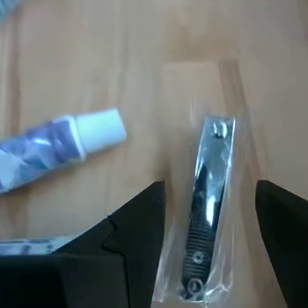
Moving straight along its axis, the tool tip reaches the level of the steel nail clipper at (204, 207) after 12 mm.
